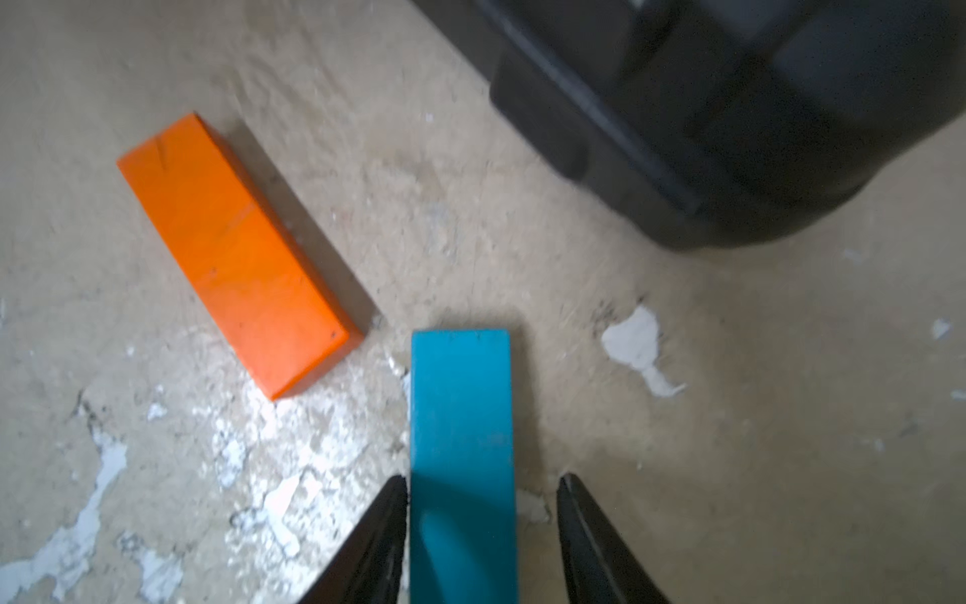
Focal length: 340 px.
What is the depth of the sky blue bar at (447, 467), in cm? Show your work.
True size ≈ 2.8 cm
Endpoints: (411, 467), (513, 467)
Size in the image = 513 - 411 = 102 px
Depth = focal length * true size / size in the image = 340 * 2.8 / 102 = 9.3 cm
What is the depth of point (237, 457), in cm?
10.7
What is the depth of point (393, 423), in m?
0.110
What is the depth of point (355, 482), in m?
0.107
